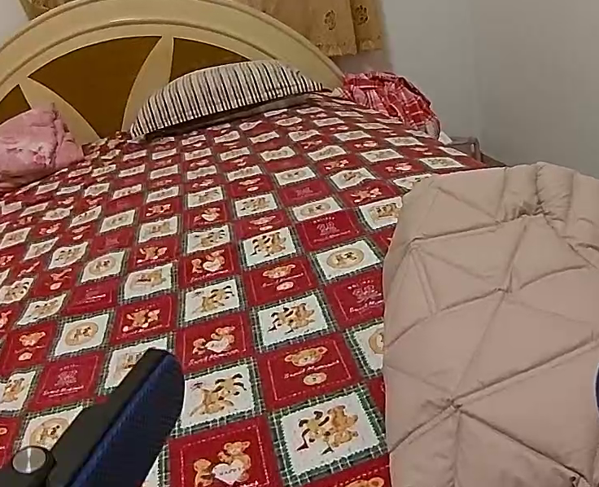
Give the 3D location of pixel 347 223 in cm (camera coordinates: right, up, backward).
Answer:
(7.1, 2.9, -73.3)

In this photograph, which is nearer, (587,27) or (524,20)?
(587,27)

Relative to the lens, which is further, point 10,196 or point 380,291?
point 10,196

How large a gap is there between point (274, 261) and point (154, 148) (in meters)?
0.882

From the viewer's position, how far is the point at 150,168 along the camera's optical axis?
1238mm

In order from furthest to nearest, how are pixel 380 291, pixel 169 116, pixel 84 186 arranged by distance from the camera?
pixel 169 116 > pixel 84 186 > pixel 380 291

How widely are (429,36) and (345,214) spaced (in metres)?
1.454

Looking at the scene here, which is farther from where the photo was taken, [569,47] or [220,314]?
[569,47]

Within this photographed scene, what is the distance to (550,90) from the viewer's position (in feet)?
5.096

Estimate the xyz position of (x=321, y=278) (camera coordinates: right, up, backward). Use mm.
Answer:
(27, -44, -620)

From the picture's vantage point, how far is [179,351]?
543mm

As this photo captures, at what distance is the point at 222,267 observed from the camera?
69.7cm

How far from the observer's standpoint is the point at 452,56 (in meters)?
1.925

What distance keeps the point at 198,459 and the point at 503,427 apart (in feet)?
0.847

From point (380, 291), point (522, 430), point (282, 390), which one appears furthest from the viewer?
point (380, 291)

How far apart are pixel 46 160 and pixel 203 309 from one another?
1.068 metres

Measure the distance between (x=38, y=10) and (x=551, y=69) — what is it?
189.7cm

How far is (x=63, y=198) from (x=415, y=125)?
3.727ft

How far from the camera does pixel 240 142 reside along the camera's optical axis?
4.271 feet

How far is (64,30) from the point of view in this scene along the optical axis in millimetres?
1568

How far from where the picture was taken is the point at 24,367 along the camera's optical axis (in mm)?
556

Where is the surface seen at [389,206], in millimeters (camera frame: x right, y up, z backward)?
(137, 56, -754)

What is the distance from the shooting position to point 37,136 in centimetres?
146.2
